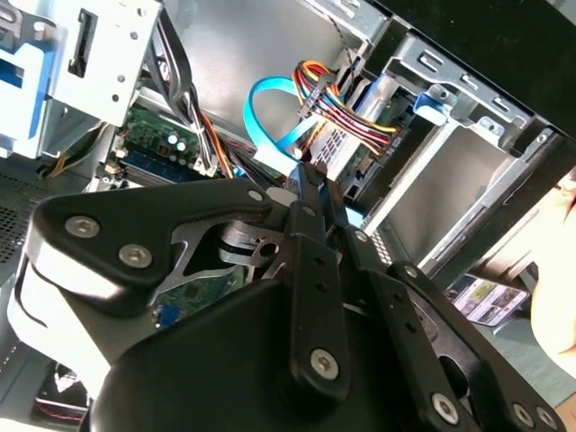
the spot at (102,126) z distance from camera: 31.5 cm.
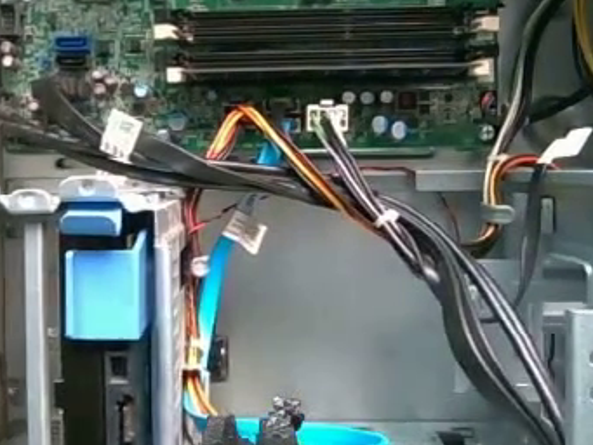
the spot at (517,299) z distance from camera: 27.9 cm.
